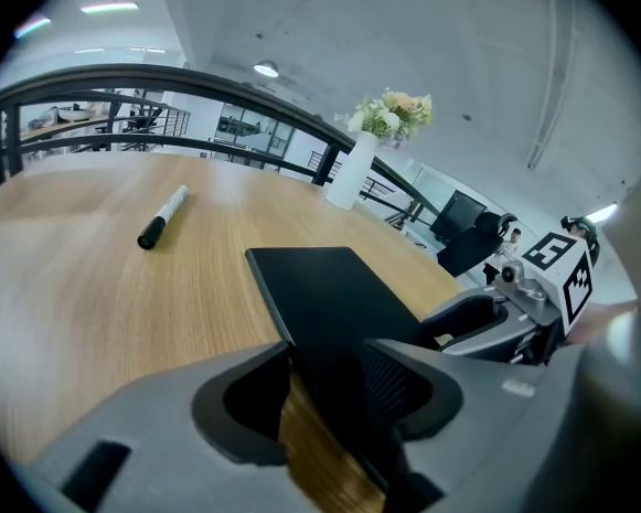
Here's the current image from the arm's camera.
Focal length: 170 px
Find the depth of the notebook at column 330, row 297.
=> 13.3 cm
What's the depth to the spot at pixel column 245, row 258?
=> 16.7 cm
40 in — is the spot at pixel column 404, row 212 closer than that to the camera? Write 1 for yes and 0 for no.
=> 0
